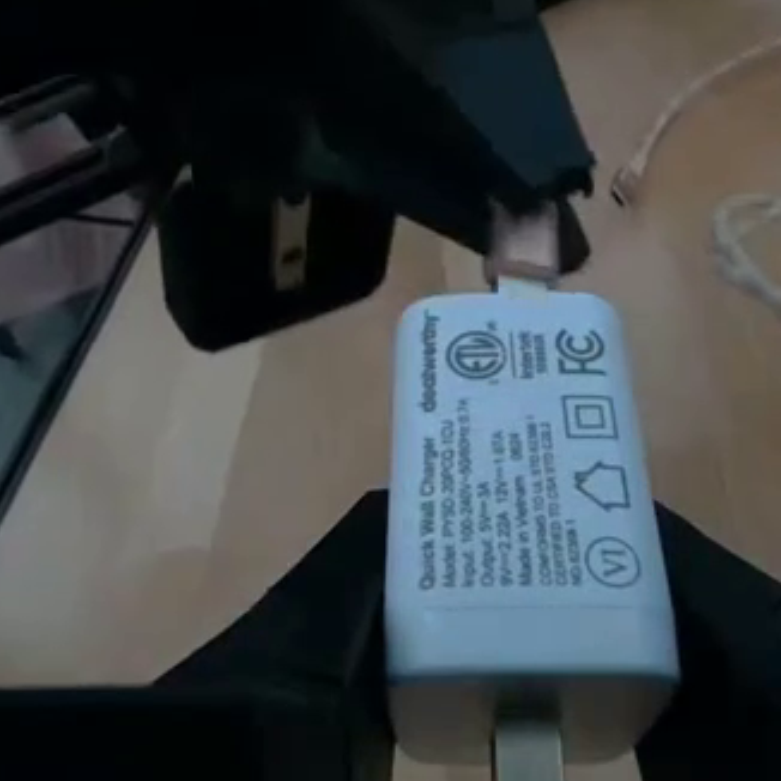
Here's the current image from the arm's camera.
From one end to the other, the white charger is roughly 0.045 metres.
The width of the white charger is 0.025 metres.
